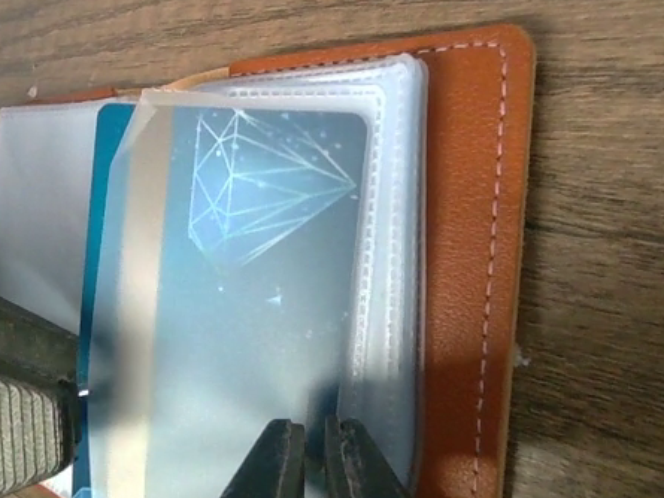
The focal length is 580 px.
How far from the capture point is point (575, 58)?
87 millimetres

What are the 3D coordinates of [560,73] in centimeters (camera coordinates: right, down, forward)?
(3.4, -2.6, 8.8)

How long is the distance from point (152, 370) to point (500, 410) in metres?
0.062

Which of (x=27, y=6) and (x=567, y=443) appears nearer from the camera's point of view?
(x=567, y=443)

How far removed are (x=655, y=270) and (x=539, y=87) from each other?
3.2cm

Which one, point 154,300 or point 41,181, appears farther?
point 41,181

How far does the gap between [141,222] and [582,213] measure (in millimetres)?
75

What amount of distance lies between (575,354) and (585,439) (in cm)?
1.2

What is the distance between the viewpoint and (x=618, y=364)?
0.082 meters

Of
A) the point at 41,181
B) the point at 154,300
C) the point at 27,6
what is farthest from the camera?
the point at 27,6

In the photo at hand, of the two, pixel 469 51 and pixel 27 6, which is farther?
pixel 27 6

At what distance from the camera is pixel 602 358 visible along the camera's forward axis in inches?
3.25

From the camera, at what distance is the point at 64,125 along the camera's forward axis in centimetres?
14.4

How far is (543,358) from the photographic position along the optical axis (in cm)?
8.7

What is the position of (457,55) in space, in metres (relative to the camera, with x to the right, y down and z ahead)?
(0.020, -0.030, 0.092)

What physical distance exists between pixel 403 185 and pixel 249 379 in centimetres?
4.2

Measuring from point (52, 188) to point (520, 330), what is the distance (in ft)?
0.389

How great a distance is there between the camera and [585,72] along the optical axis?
86mm

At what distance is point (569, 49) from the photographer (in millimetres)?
88

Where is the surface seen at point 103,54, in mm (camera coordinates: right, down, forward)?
(-62, -53, 155)

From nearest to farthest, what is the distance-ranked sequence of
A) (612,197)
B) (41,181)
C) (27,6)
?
(612,197) → (41,181) → (27,6)

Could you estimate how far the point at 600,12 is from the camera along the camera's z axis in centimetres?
8.6

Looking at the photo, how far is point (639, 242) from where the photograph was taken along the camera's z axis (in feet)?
0.266
